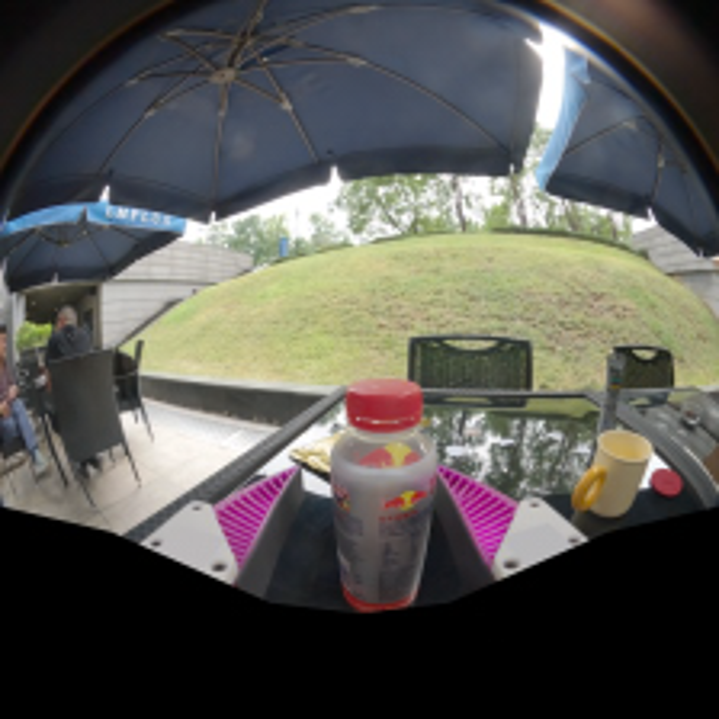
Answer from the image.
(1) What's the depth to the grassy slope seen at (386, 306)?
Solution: About 3.83 metres from the camera.
